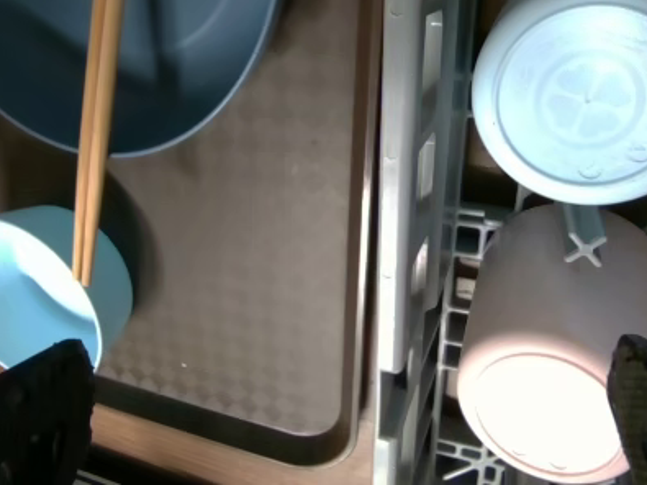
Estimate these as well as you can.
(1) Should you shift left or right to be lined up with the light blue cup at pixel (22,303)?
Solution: left
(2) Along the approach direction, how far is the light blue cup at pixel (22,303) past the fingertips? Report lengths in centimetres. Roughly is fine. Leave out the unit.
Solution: 23
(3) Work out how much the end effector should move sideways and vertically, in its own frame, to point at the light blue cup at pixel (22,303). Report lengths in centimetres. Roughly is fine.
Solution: 22 left; 15 down
